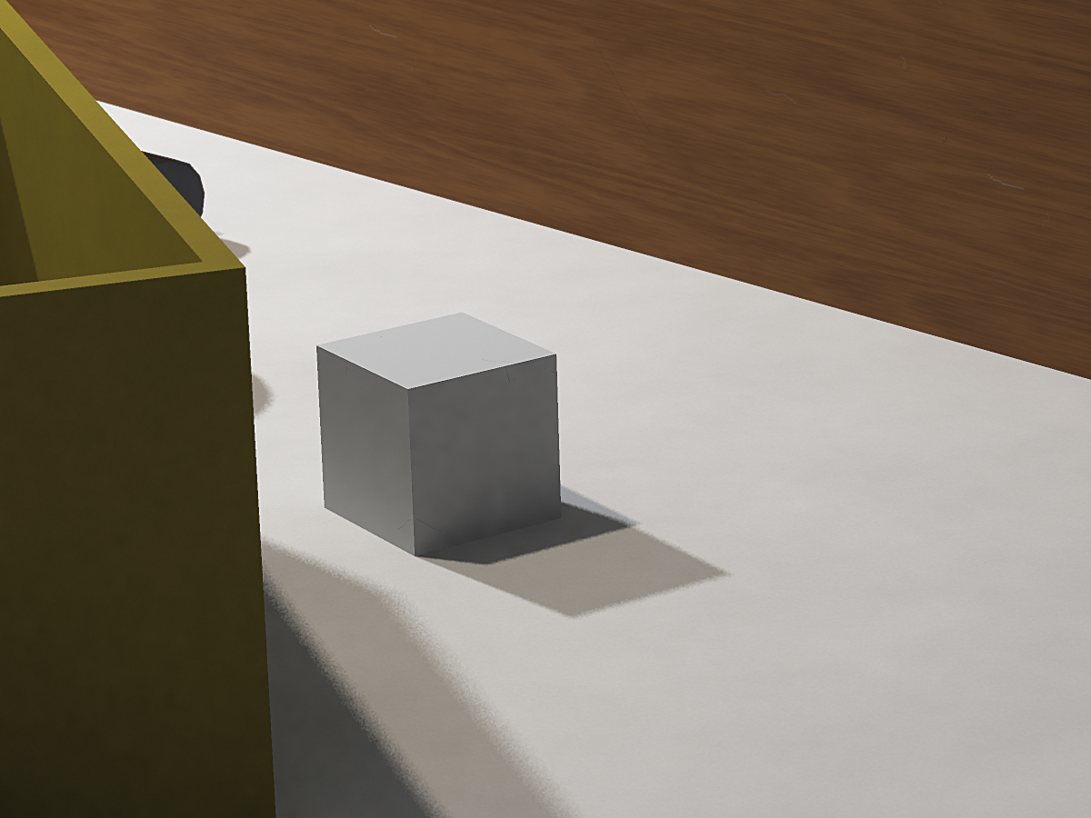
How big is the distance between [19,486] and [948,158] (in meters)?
0.39

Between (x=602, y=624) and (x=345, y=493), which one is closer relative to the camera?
(x=602, y=624)

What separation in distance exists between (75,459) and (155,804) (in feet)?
0.25

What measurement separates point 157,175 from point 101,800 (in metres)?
0.13

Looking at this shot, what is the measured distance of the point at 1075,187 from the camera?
106.7 cm

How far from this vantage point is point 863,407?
1.06 m

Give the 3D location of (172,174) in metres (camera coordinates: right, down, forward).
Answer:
(-0.111, -0.069, 1.213)

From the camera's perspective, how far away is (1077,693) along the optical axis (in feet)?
2.89

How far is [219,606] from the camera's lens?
0.81 meters

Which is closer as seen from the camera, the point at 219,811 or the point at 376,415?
the point at 219,811

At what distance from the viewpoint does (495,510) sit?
3.219ft

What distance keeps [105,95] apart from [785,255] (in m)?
0.32

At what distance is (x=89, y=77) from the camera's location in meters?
1.39

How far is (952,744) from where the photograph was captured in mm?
858

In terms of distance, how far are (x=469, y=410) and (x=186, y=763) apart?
0.585ft

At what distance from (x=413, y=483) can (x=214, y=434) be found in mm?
174

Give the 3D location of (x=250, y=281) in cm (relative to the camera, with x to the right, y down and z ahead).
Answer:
(-8.5, -3.7, 118.4)

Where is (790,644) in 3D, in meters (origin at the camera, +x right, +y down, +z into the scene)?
(0.055, 0.053, 0.913)

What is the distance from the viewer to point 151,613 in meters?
0.80

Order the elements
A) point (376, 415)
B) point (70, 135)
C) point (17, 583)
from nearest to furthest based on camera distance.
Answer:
point (17, 583) < point (70, 135) < point (376, 415)

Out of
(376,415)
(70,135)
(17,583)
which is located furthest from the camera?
(376,415)

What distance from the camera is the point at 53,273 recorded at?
3.120 feet
